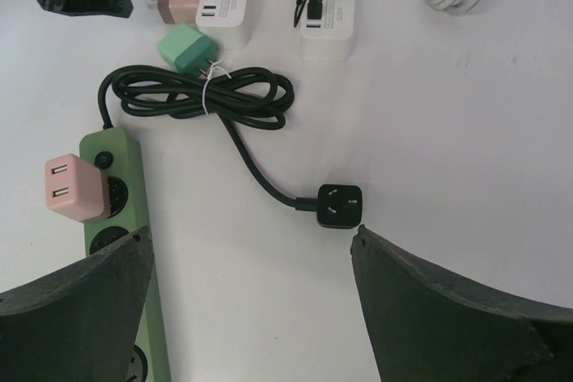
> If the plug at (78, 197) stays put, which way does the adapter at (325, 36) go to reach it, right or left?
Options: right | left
left
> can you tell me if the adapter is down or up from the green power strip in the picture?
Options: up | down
up
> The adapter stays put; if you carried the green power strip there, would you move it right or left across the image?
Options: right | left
right
